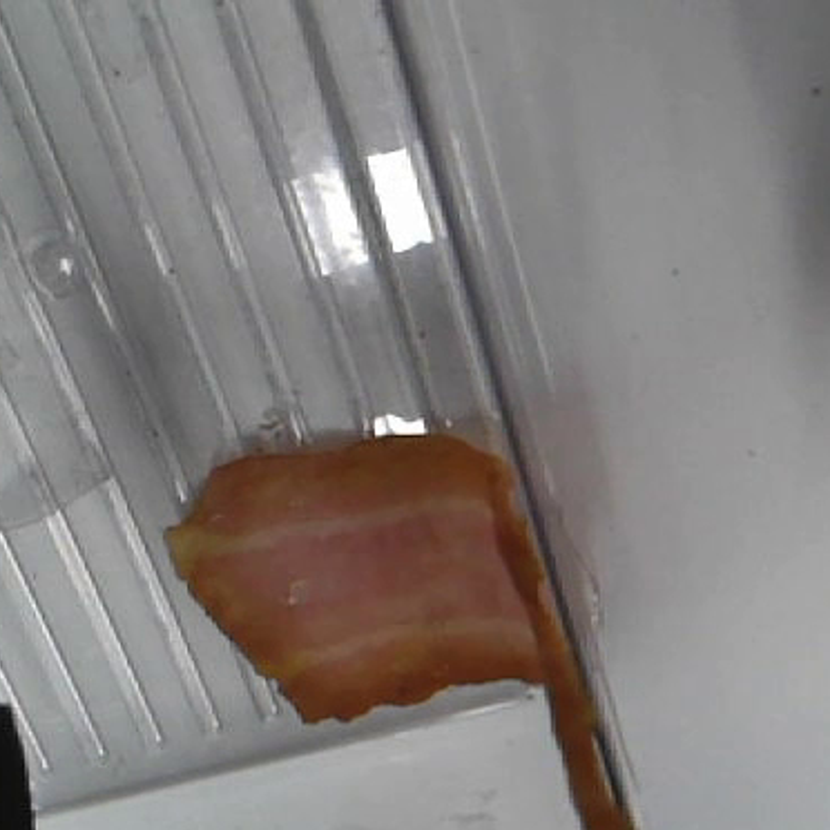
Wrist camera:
| gripper advance to level with the bacon at 369,581 | 6.3 cm |
| lateral correction for the bacon at 369,581 | Left |
